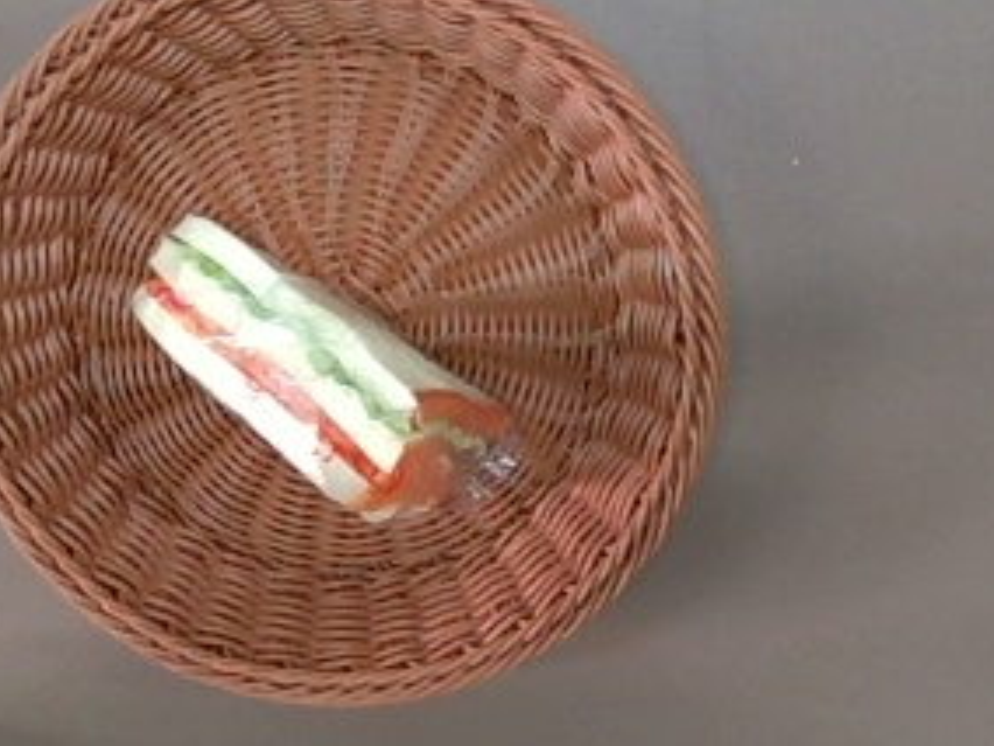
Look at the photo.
How far is the sandwich from me, looking through this camera? A rough figure will do. Reply in plain English. Answer: In camera coordinates, the sandwich has a depth of 0.46m.
How far is the basket from me, looking through this camera? A rough figure will do. Reply in plain English. Answer: In camera coordinates, the basket has a depth of 0.52m.
How wide is the sandwich where the fingers would close on it? A rough figure will do. Reply in plain English. Answer: The physical width of the sandwich comes out to 0.05m.
